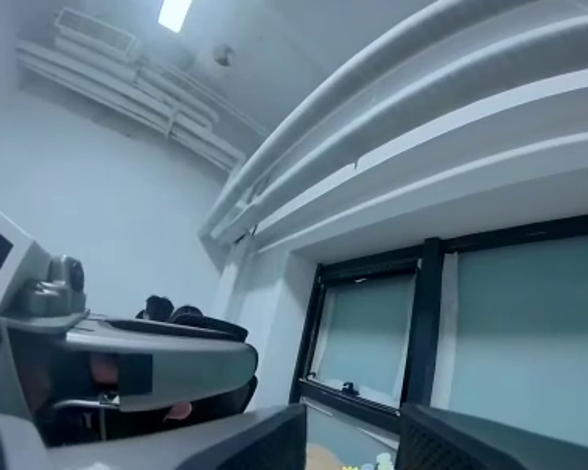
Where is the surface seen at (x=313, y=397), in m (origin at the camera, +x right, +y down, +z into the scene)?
(0.082, 1.020, 1.263)

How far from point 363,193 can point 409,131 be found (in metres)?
0.468

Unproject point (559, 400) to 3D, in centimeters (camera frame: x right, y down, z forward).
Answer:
(84.8, 50.2, 32.5)

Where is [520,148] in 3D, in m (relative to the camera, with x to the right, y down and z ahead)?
(0.759, -0.360, 0.596)

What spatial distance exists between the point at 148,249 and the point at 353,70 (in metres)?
2.199

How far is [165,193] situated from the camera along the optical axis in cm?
235.9

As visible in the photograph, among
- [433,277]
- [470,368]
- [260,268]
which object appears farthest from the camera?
[260,268]

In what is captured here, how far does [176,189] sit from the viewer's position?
7.965 ft

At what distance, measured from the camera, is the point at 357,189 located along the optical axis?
122.4 centimetres

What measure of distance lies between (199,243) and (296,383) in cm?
167.7

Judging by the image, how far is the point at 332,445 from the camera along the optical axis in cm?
100.9

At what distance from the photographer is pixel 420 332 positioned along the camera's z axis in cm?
84.4

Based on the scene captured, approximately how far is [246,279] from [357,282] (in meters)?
1.171

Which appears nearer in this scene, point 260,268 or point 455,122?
point 455,122

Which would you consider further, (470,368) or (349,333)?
(349,333)

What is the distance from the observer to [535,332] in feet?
1.677

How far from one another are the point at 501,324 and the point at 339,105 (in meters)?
1.044

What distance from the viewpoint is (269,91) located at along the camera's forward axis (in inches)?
85.31

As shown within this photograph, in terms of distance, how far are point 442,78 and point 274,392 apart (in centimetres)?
180.0

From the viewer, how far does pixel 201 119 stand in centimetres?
226.8

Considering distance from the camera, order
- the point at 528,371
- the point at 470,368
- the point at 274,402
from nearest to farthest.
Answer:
the point at 528,371
the point at 470,368
the point at 274,402

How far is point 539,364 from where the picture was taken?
0.447 m

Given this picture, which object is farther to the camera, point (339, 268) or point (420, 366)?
point (339, 268)
